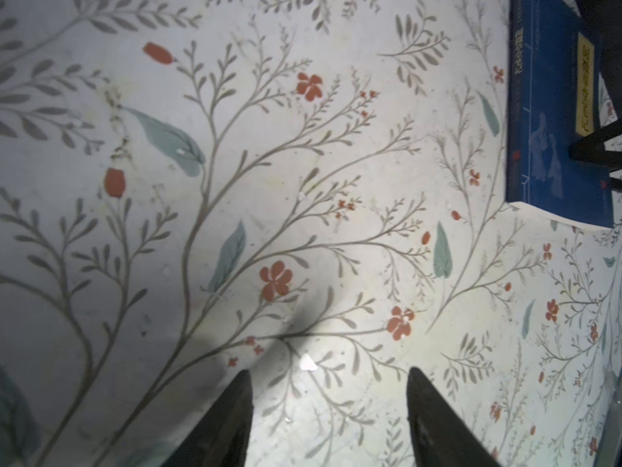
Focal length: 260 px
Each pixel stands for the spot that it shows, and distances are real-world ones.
### For the log: distance between the spot at (412, 94) and the spot at (610, 250)?
11.3 in

### Work out how much farther the spot at (610, 250) lies from the camera than the spot at (266, 290) does.
5.4 in

### Can you estimate how far the spot at (385, 351) is from the spot at (266, 290)?
2.9 in

### Can you estimate how far the spot at (110, 311) is from the spot at (357, 267)?
4.0 in

### how much behind the spot at (110, 311) is the spot at (357, 267)
1.5 in

### Please tell me the depth of the spot at (461, 27) as seen from the camera.
7.1 in

### Along the viewing direction, how far away is the spot at (385, 351)?
5.4 in

### Can you tell how far the spot at (412, 94) is from the camera?
6.2 in

